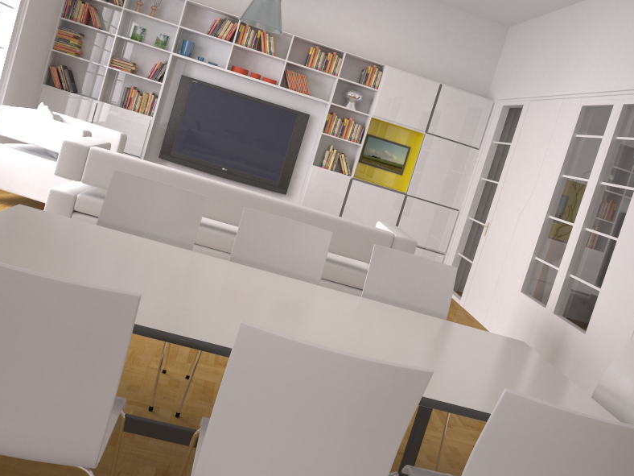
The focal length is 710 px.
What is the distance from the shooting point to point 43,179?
20.7ft

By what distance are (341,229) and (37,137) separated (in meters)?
2.91

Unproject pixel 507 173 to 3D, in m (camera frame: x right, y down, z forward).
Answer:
(2.14, -0.72, 7.91)

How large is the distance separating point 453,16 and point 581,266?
4.59m

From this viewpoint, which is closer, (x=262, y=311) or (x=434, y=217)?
(x=262, y=311)

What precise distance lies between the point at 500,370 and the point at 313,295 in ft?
2.73

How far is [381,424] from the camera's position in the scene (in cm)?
175

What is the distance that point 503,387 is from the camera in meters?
2.53

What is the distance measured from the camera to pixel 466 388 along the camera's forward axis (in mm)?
2374

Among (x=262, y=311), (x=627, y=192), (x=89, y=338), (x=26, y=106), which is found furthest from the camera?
(x=26, y=106)

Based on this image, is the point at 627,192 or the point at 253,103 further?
the point at 253,103

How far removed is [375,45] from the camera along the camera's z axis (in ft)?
30.0

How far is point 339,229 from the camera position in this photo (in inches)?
206

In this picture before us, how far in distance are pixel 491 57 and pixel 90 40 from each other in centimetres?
511

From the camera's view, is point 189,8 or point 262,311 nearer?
point 262,311

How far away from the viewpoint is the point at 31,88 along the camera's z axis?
8228 millimetres

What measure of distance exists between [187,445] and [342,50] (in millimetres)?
7181

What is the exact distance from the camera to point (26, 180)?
249 inches

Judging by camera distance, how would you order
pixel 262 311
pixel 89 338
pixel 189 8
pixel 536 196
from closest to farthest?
pixel 89 338, pixel 262 311, pixel 536 196, pixel 189 8

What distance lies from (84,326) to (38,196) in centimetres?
511

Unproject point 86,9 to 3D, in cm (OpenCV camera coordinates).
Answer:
(-272, -270, 847)

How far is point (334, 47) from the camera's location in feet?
29.8

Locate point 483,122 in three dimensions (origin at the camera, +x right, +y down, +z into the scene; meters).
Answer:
(2.14, -1.49, 9.03)
